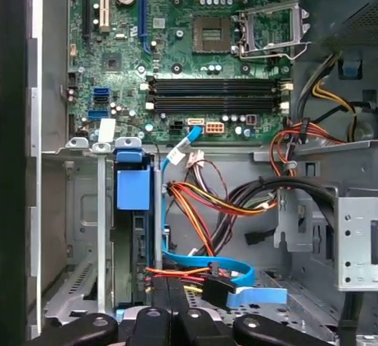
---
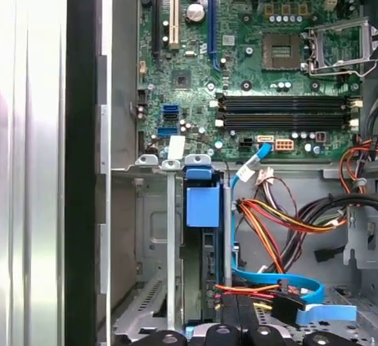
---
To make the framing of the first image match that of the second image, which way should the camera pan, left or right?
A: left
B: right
A
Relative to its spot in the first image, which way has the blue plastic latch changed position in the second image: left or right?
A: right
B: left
A
